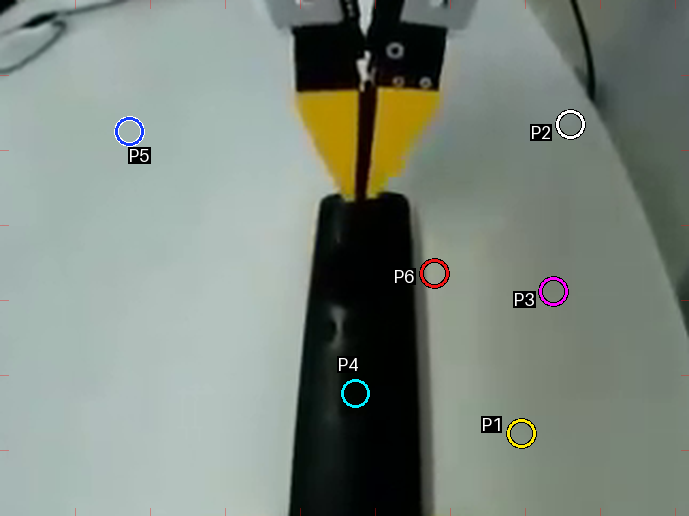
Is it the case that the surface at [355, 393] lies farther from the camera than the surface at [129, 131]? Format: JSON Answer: {"result": false}
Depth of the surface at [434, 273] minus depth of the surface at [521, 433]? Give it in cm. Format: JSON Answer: {"result_cm": 4.2}
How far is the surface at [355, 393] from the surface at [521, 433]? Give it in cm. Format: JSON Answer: {"result_cm": 5.7}
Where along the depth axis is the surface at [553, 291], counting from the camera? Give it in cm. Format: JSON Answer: {"result_cm": 16.5}
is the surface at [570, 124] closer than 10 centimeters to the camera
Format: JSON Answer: {"result": false}
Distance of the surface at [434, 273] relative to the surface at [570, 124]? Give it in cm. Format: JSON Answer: {"result_cm": 14.4}
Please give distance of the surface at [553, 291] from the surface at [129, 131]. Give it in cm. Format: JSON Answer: {"result_cm": 26.1}
